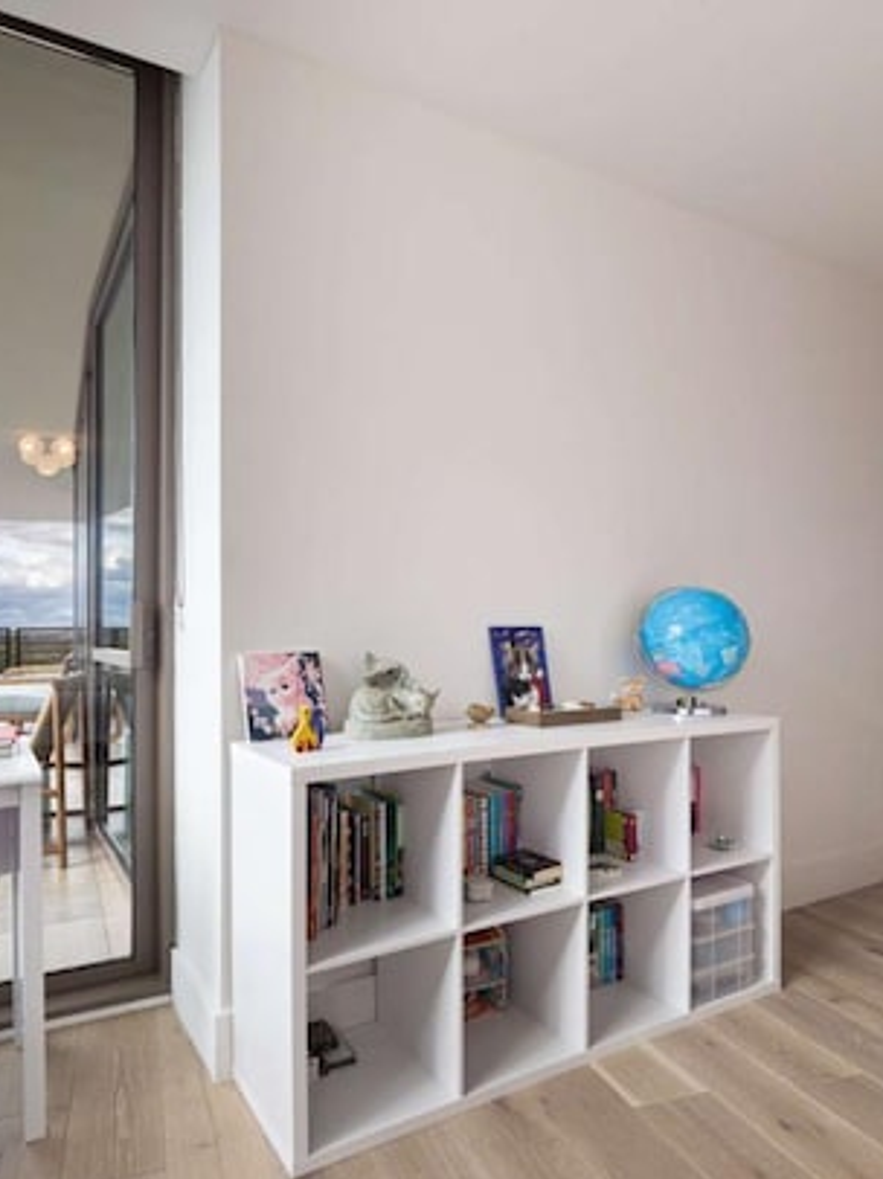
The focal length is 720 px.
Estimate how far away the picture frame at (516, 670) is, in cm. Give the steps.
Edges: (494, 625), (508, 716)
True size ≈ 26.3 cm
Size in the image = sqrt((508 - 494)^2 + (716 - 625)^2) = 92 px
Distance = focal length * true size / size in the image = 720 * 26.3 / 92 = 205.8 cm
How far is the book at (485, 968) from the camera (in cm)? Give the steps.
Edges: (485, 928), (487, 1014)
True size ≈ 23.0 cm
Size in the image = sqrt((487 - 485)^2 + (1014 - 928)^2) = 86 px
Distance = focal length * true size / size in the image = 720 * 23.0 / 86 = 192.6 cm
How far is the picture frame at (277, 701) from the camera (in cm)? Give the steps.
Edges: (278, 651), (278, 739)
True size ≈ 21.3 cm
Size in the image = 739 - 651 = 88 px
Distance = focal length * true size / size in the image = 720 * 21.3 / 88 = 174.3 cm
